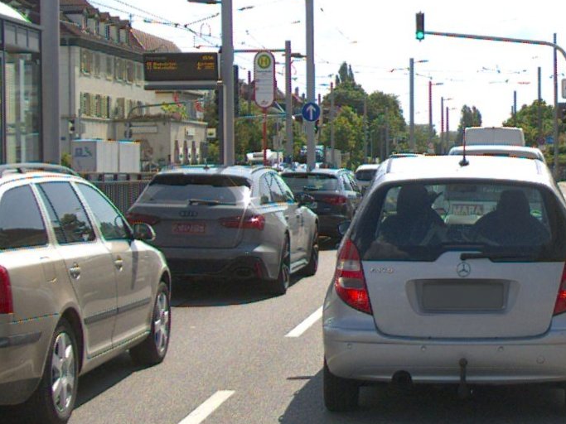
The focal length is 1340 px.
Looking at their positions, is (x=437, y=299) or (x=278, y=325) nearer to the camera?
(x=437, y=299)

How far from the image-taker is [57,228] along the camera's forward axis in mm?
8270

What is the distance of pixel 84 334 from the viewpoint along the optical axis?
8.42 metres

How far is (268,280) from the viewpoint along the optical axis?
15.7 meters

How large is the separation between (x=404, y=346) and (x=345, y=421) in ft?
2.30

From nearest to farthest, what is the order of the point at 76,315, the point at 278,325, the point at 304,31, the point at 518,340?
the point at 518,340 → the point at 76,315 → the point at 278,325 → the point at 304,31

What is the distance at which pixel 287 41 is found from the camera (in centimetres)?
3787

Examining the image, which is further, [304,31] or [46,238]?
[304,31]

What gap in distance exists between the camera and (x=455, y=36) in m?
42.9

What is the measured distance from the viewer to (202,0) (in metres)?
30.8

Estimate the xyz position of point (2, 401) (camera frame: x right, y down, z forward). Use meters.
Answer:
(-1.47, 0.96, 7.48)

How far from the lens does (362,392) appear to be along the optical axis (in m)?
8.24

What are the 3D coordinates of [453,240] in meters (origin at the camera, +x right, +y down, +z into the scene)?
(1.09, 0.18, 8.53)

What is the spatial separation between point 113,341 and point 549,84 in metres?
35.1

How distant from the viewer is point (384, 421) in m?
8.10

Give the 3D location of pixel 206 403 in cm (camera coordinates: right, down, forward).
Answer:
(-49, 119, 896)

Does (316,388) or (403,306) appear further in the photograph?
(316,388)

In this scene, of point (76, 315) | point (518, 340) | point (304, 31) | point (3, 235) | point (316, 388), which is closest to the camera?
point (3, 235)

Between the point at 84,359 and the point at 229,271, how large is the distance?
686cm

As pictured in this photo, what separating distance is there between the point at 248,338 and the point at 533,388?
15.1 ft

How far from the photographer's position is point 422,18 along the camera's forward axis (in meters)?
42.7

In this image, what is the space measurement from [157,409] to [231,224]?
6.66 m

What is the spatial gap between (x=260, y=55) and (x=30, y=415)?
27.4 m
